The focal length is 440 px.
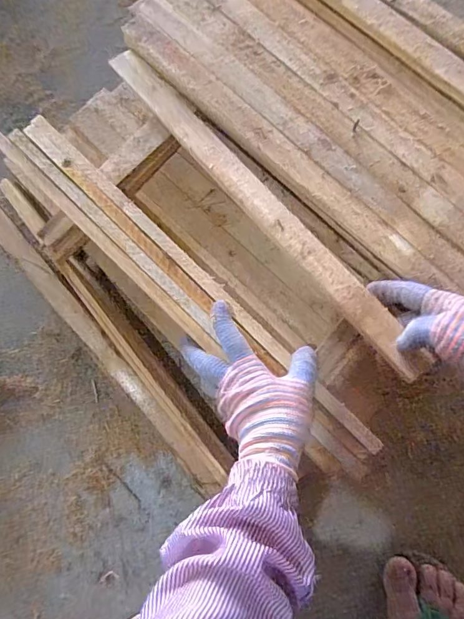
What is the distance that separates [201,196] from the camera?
0.536 m

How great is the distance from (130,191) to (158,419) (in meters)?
0.267

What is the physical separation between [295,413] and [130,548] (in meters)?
0.298

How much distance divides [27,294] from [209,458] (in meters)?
0.327

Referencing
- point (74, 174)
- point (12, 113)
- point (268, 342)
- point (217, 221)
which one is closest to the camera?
point (268, 342)

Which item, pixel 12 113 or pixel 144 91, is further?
pixel 12 113

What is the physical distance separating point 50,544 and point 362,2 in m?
0.749

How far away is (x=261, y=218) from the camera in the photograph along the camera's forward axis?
1.506 feet

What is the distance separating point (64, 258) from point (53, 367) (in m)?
0.145

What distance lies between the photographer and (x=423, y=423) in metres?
0.522

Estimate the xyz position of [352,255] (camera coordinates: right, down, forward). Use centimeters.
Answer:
(14.0, -6.3, 50.7)

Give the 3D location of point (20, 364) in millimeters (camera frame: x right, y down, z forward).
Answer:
(-270, 71, 556)

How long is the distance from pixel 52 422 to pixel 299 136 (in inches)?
17.59

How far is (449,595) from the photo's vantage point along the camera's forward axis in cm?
47.2

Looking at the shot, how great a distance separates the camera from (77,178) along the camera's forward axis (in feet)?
1.568

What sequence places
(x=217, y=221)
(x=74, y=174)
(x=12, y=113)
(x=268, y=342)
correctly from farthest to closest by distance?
(x=12, y=113)
(x=217, y=221)
(x=74, y=174)
(x=268, y=342)

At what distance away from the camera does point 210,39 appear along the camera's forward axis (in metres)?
0.524

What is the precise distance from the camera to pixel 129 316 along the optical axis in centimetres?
52.3

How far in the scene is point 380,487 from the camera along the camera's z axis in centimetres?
50.6

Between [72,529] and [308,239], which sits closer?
[308,239]

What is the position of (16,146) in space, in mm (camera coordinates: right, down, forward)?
(-241, -183, 488)

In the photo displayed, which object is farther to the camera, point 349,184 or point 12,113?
point 12,113

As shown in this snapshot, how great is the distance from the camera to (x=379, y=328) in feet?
1.388
